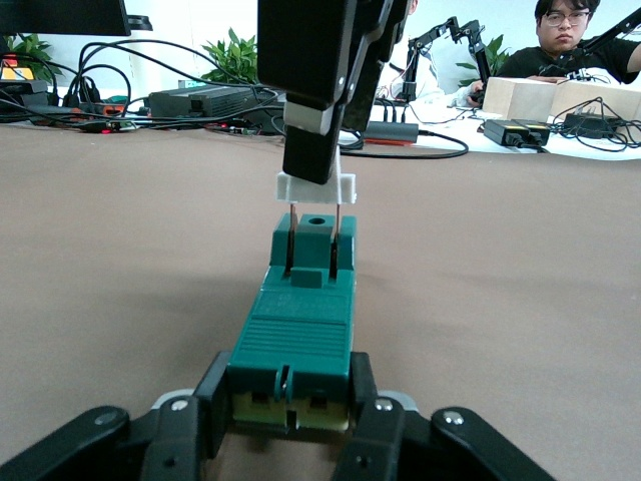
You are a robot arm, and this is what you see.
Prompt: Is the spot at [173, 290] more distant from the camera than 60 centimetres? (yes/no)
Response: no

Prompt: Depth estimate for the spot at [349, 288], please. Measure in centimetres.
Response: 17.4 centimetres

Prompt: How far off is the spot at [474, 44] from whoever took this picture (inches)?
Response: 40.0 inches

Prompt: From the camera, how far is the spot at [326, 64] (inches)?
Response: 5.1 inches

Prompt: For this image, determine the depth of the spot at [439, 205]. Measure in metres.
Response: 0.367 metres

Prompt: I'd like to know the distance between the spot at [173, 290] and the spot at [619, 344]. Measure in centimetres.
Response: 23.9 centimetres

